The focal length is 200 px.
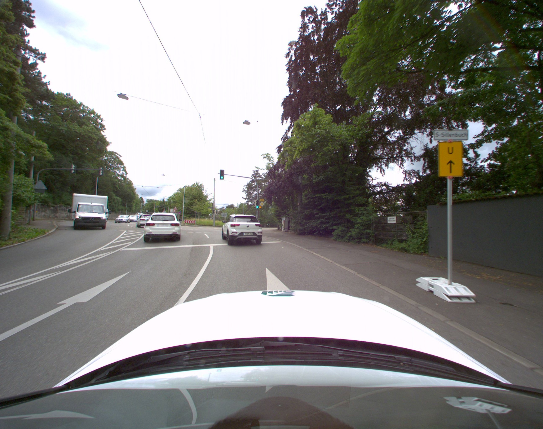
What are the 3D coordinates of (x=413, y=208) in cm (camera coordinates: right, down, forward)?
(685, -24, 1009)

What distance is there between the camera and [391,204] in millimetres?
17923

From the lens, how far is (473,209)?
240 inches

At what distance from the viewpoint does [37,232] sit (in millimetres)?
12790

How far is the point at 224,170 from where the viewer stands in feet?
66.0

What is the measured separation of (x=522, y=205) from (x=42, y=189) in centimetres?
2786

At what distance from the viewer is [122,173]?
78991 millimetres

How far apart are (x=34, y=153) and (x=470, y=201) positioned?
677 inches

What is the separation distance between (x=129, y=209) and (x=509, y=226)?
287ft

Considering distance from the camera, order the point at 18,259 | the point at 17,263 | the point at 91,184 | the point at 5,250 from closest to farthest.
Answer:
the point at 17,263
the point at 18,259
the point at 5,250
the point at 91,184

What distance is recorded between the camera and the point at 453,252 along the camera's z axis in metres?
6.64

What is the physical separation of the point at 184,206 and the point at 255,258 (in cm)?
5050

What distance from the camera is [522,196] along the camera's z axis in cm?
502

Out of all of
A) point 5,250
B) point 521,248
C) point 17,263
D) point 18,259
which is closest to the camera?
point 521,248

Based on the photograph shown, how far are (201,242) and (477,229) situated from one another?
455 inches

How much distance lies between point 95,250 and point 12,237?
6.02m

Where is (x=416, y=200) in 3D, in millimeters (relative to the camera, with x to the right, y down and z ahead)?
(7584, -681, 10876)

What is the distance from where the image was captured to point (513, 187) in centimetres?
1103

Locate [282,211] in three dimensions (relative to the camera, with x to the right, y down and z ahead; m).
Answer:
(0.76, -0.24, 21.51)

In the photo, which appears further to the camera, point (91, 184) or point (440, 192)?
point (91, 184)

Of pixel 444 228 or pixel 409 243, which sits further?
pixel 409 243

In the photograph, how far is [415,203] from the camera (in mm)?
10650
